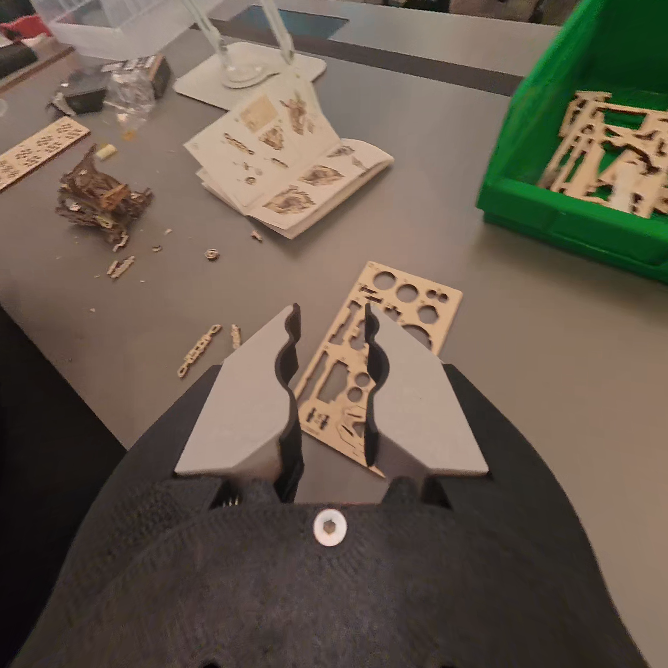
Can you tell how far the point at (312, 458) is from the camera? -> 21 centimetres
Which of the model seen at (101, 203) and the punched-out sheet seen at (394, 333) is at the greater distance from the camera? -> The model
What distance separates the punched-out sheet seen at (394, 333) from the booklet seen at (285, 162)? -> 32 centimetres
Relative to the camera, is the bin seen at (540, 193) nearer than the booklet seen at (285, 162)? Reply YES or NO. -> YES
Which would the camera see as farther away: the point at (279, 54) or the point at (644, 128)? -> The point at (279, 54)
How far away does the point at (519, 6) sit from the point where this was shot? -> 175 centimetres
What's the z-distance of the point at (622, 239) from the camera? -> 21 centimetres
